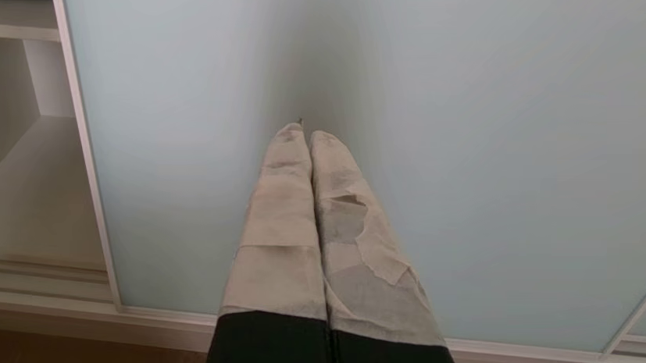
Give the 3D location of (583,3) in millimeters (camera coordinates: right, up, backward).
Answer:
(257, 178, -531)

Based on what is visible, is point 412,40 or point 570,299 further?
point 570,299

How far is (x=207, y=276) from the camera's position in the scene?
0.789m

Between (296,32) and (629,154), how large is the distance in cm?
43.3

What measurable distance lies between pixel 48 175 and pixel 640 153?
3.569 ft

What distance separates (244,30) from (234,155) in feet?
0.555

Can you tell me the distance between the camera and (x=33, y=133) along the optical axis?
3.847 ft

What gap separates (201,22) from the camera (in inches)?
20.79

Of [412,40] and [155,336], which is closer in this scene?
[412,40]

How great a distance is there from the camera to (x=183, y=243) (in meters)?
0.740

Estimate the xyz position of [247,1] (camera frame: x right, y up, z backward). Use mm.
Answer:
(-81, 188, -516)

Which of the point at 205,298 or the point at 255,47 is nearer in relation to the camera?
the point at 255,47

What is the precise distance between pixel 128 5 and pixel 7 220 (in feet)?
2.224

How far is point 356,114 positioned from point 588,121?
0.268 meters

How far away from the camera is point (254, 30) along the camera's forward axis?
0.536m

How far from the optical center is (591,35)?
0.552 m

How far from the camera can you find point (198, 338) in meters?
0.863

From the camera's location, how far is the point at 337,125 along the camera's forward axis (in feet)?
2.000

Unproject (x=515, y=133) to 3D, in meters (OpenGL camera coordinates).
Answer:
(0.224, 0.058, -0.625)

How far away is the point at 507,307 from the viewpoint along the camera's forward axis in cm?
83.7

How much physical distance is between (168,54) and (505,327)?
0.686 metres
